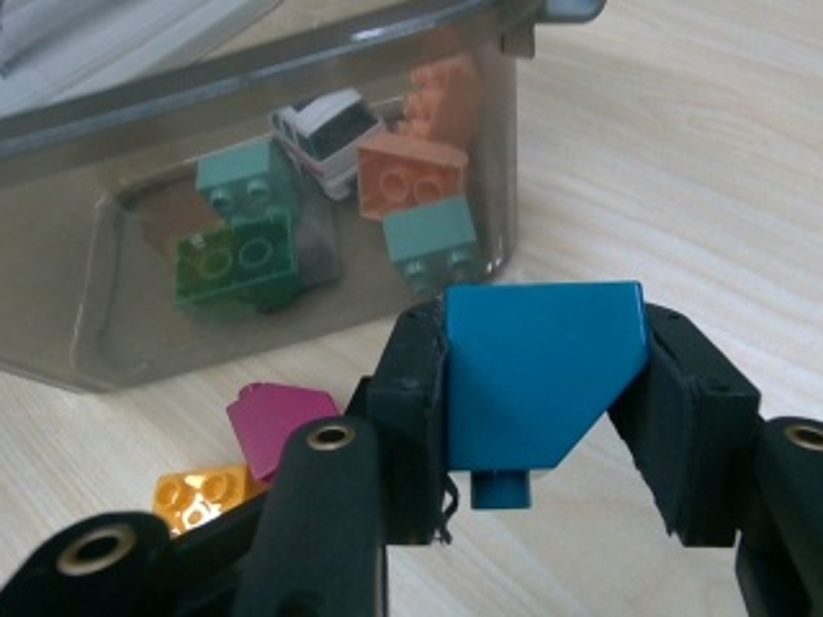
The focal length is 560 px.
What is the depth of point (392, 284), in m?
0.20
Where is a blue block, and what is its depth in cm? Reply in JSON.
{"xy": [546, 358], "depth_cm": 8.8}
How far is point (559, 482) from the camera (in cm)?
18.6
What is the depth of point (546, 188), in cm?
24.9
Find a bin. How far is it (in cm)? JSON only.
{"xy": [178, 204], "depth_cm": 13.9}
